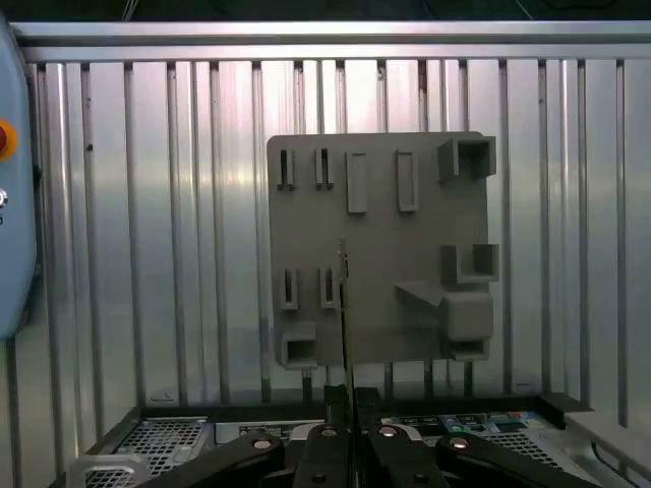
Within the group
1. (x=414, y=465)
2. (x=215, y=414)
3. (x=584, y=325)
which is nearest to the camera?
(x=414, y=465)

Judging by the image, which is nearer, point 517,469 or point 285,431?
point 517,469

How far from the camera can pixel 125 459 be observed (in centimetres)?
24.7

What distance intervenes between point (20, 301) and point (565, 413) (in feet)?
1.58

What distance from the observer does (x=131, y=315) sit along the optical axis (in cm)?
37.9

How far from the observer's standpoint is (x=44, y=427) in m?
0.38

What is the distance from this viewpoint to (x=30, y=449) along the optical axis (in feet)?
1.24

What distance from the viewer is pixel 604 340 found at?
0.40 meters

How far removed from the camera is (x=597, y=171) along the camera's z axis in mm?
395

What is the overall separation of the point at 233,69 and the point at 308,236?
0.568ft

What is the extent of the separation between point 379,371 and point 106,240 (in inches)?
11.34

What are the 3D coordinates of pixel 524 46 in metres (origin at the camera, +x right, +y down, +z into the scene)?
(0.195, -0.198, 0.388)

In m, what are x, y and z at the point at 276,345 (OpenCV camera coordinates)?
(-0.045, 0.089, 0.379)

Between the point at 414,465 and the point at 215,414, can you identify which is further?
the point at 215,414

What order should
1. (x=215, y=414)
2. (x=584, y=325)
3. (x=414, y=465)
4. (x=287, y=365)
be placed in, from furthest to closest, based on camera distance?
(x=584, y=325) → (x=215, y=414) → (x=287, y=365) → (x=414, y=465)

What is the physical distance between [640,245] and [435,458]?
414 millimetres

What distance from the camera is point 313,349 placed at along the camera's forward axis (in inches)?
14.25

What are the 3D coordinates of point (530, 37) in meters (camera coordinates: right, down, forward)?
(0.202, -0.208, 0.390)

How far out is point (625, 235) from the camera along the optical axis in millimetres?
397

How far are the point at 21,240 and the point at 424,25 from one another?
414 millimetres

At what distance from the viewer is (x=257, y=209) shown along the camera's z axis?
0.38 m

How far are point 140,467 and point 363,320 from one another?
0.699 feet

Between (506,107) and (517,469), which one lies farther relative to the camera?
(506,107)
